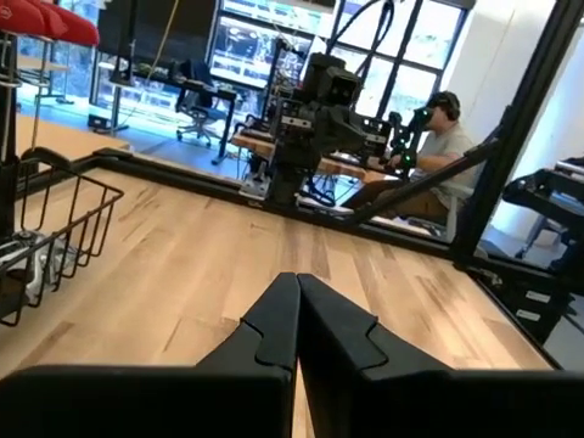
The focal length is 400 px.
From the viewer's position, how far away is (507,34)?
141.96 inches

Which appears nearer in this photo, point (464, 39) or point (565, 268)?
point (565, 268)

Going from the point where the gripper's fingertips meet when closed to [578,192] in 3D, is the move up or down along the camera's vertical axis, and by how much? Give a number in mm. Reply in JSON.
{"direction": "up", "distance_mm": 71}

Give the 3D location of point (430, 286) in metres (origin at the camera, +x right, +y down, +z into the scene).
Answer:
(0.220, 0.109, 0.651)

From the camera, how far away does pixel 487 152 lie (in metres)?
0.75

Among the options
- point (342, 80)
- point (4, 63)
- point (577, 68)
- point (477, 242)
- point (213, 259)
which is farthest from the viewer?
point (577, 68)

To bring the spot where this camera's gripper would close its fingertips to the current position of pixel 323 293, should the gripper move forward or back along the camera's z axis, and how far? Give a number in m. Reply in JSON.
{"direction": "back", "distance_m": 0.020}

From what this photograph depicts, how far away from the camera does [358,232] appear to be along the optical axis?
2.557ft

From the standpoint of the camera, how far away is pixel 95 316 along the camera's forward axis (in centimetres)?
35.6

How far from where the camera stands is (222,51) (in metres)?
3.81

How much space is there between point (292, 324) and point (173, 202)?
2.091 feet

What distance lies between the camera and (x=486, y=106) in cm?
374.5

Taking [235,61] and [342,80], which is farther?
[235,61]

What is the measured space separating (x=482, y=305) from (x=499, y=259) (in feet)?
0.73

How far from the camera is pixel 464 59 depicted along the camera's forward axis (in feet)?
12.06

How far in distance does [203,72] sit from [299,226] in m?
3.53

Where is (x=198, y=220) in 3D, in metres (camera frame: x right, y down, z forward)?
(-0.153, 0.003, 0.634)

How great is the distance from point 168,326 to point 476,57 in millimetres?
4040

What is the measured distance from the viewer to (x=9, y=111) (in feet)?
1.12

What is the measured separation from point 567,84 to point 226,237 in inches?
161.06

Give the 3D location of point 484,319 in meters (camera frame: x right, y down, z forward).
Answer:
(0.280, 0.147, 0.598)

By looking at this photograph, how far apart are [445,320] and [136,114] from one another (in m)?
3.99

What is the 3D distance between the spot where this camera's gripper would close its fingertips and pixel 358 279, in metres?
0.50

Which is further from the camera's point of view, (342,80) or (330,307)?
(342,80)

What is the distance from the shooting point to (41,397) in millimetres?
33

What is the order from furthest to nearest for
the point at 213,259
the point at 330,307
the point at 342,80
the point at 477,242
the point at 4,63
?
the point at 477,242 → the point at 342,80 → the point at 213,259 → the point at 4,63 → the point at 330,307

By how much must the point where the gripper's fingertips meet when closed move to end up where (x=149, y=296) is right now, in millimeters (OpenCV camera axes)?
(-155, 63, 302)
